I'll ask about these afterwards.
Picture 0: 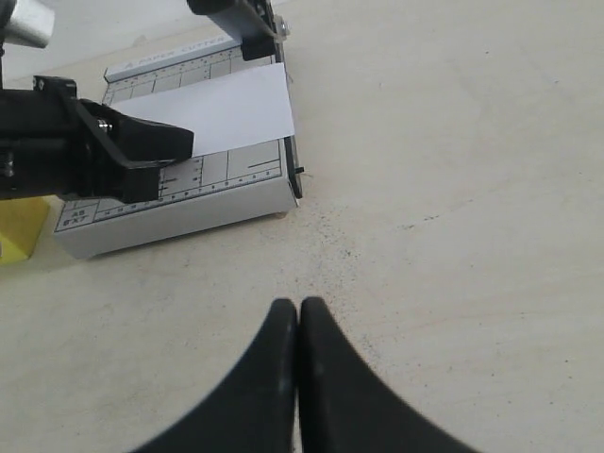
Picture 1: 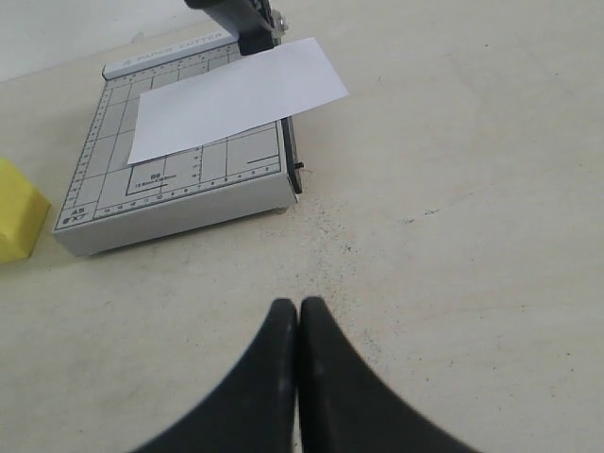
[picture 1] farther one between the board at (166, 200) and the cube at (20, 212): The cube.
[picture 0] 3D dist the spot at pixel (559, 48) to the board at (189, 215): 13.0 inches.
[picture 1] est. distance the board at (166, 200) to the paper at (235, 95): 4.7 inches.
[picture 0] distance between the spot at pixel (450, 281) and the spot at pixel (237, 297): 5.3 inches.
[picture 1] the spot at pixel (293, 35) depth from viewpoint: 20.4 inches.
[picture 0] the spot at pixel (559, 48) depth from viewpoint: 15.4 inches.
